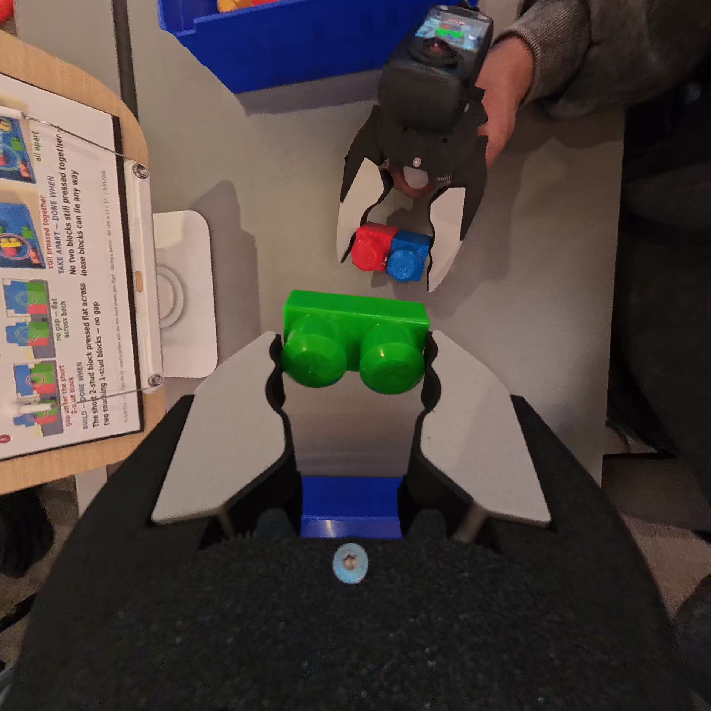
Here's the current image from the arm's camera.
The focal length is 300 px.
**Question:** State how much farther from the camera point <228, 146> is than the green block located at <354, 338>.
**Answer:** 25.2cm farther.

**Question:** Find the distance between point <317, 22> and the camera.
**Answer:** It's 27.7cm away.

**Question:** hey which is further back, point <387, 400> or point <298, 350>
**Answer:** It's point <387, 400>.

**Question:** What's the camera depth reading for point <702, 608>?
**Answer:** 22.1cm, roughly.

